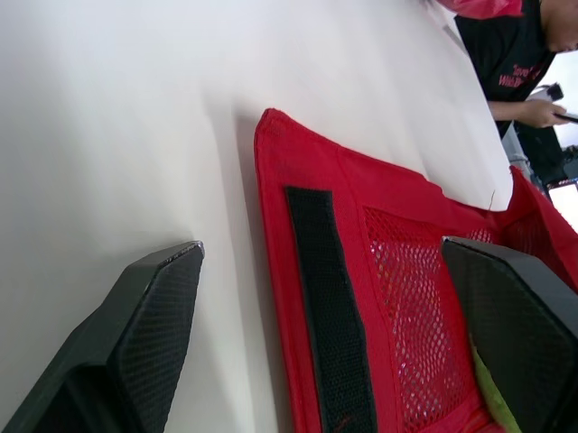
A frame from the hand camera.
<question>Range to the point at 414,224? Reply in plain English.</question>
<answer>Seen from the camera, the point at 414,224 lies at a depth of 7.4 in.</answer>
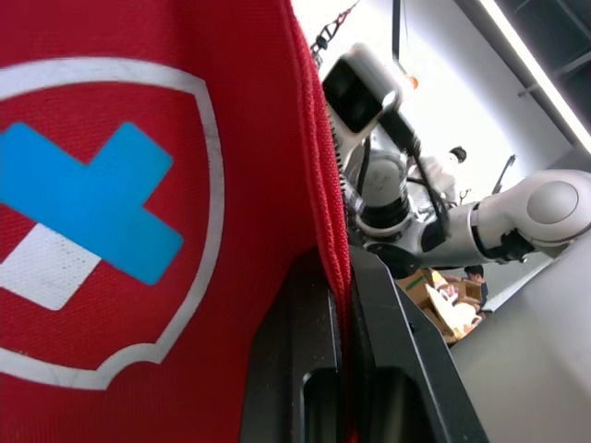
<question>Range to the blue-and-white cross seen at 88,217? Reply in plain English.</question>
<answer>Seen from the camera, the blue-and-white cross seen at 88,217 lies at a depth of 3.6 in.</answer>
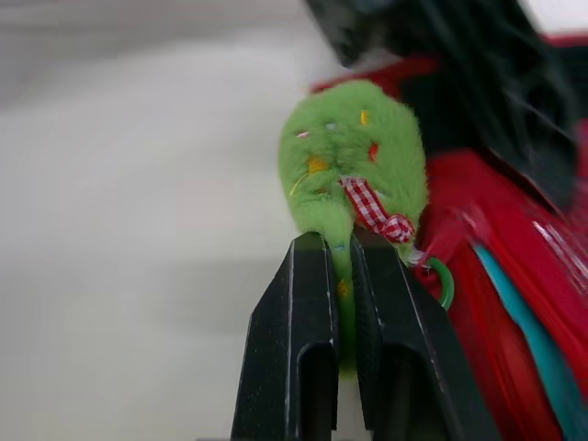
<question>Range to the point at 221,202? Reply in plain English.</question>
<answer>Seen from the camera, the point at 221,202 lies at a depth of 4.4 in.</answer>
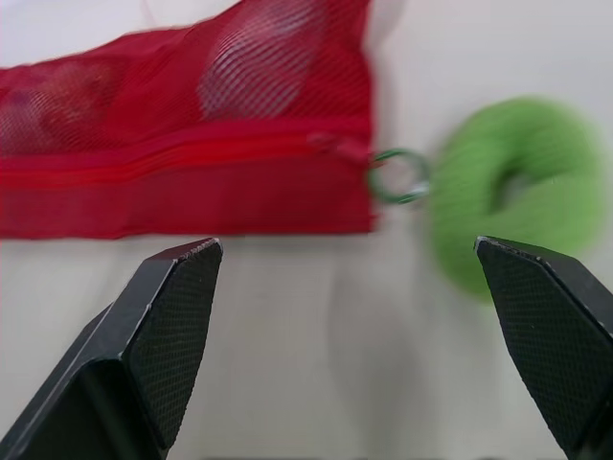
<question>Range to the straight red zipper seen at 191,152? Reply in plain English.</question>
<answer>Seen from the camera, the straight red zipper seen at 191,152 lies at a depth of 6.4 in.</answer>
